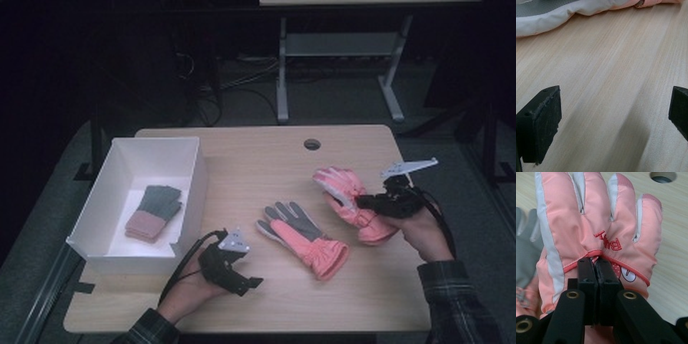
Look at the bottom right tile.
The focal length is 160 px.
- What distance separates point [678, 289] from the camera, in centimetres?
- Approx. 21.3 centimetres
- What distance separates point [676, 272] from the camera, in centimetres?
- Approx. 22.4 centimetres
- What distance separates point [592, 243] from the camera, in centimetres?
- Approx. 9.8 centimetres
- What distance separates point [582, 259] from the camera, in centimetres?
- Approx. 9.4 centimetres
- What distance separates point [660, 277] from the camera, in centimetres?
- Approx. 22.1 centimetres
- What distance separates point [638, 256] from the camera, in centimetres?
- Approx. 10.7 centimetres
